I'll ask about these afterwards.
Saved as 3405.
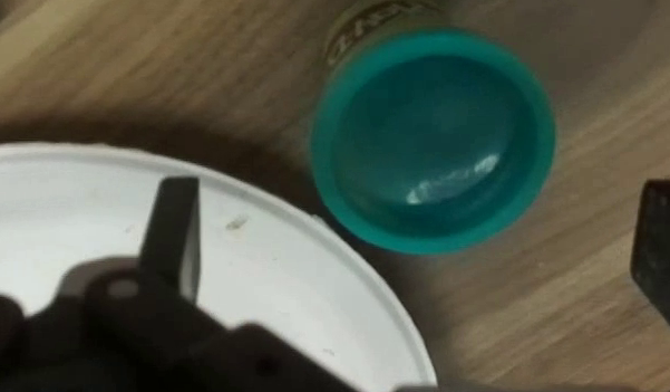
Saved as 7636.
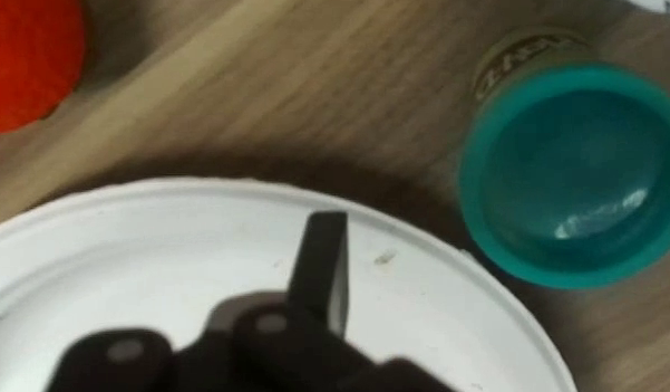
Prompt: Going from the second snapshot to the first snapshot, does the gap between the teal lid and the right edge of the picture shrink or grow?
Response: grow

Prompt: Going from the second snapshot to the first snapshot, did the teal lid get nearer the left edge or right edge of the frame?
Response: left edge

